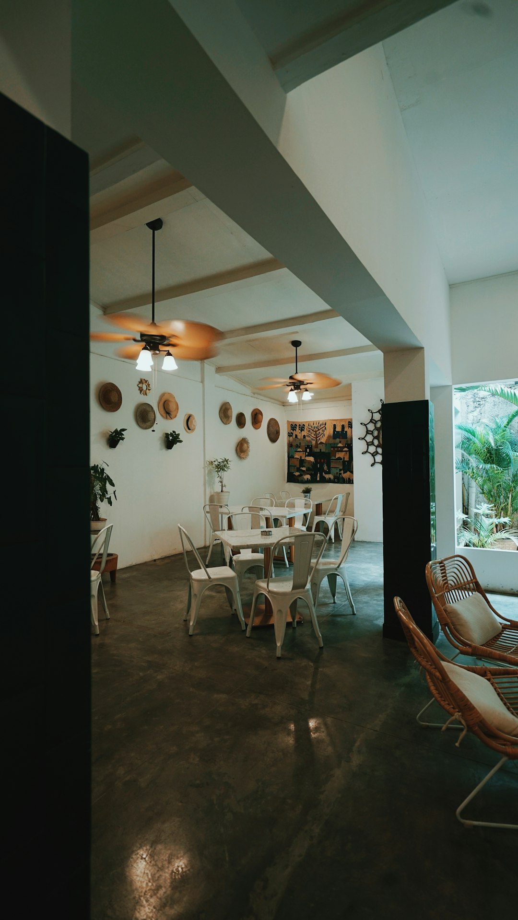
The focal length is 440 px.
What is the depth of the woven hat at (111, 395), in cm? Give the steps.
Edge pixels: (109, 382), (109, 412)
True span ≈ 38.9 cm
Span in pixels = 412 - 382 = 30 px
Depth = focal length · true span / span in pixels = 440 · 38.9 / 30 = 570.5 cm
